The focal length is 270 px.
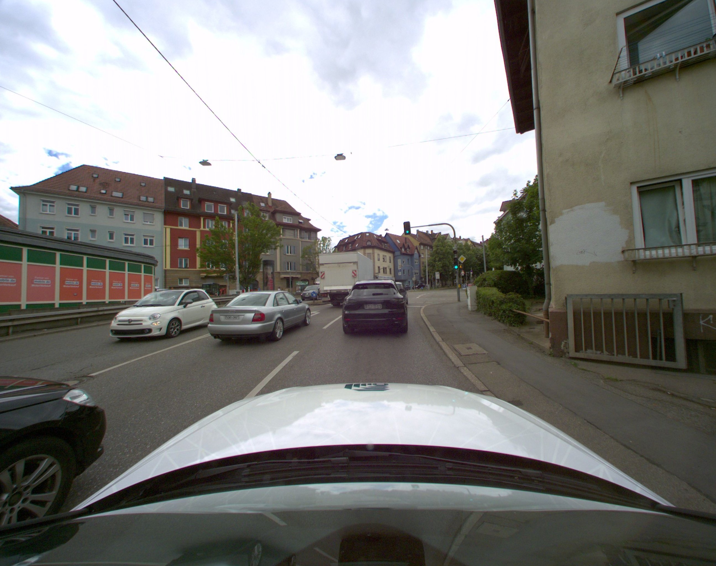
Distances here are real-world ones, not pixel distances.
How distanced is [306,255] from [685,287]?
180 feet

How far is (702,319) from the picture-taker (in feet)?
13.1

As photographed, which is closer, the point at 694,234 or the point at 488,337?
the point at 694,234

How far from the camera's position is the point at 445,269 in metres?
62.3

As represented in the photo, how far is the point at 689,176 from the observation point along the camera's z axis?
13.8ft

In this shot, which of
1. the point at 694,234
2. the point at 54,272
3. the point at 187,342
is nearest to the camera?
the point at 694,234

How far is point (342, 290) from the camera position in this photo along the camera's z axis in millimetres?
16751

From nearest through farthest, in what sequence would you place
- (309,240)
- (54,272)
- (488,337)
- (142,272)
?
(488,337), (54,272), (142,272), (309,240)

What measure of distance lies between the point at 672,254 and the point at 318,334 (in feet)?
25.3

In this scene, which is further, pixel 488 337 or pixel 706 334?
pixel 488 337

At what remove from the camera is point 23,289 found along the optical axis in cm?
1066

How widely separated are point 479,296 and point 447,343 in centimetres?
399

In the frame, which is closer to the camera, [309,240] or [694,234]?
[694,234]

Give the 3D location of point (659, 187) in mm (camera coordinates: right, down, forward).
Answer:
(4963, -1556, 4482)

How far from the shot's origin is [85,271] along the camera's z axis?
1312cm

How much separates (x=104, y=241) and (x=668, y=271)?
5292 cm

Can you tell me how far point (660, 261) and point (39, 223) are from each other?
54.8 m

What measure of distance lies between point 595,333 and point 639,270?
121 cm

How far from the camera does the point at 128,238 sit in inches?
1540

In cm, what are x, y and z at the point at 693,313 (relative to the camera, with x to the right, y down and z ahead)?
(499, 48, 404)

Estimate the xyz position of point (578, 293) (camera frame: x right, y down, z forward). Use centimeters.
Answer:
(394, 22, 491)

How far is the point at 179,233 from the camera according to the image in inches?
1685

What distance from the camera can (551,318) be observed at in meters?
5.01
